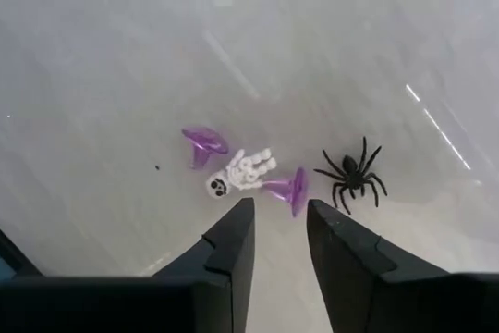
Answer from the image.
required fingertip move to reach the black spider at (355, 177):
right: 1.4 in, up: 0.0 in, forward: 1.4 in
